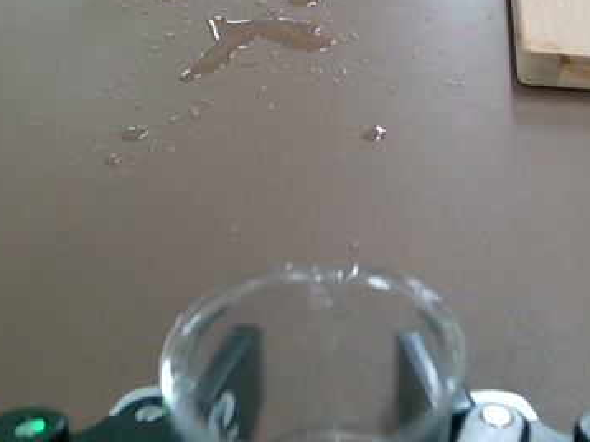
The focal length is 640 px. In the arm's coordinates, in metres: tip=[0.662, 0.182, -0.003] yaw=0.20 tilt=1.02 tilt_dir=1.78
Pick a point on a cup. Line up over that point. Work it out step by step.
Cup: pixel (312, 381)
Spot straight below the gripper: (334, 360)
Offset right in the image ~ -0.004 m
Offset up in the image ~ -0.009 m
Image right, in the arm's axes = (cos(yaw), sin(yaw)) = (cos(0.20), sin(0.20)) = (0.980, 0.199)
Image up, in the arm's axes = (-sin(yaw), cos(yaw)) = (-0.199, 0.980)
Move = offset right * image right + offset up * image up = -0.004 * (0.980, 0.199) + (-0.009) * (-0.199, 0.980) = (-0.002, -0.010) m
Goal = tip + move = (0.662, 0.182) + (-0.002, -0.010) = (0.660, 0.172) m
Distance to move = sqrt((-0.002)**2 + (-0.010)**2) = 0.010 m
Lined up to begin with (within 0.02 m)? 0.010 < 0.02, so yes
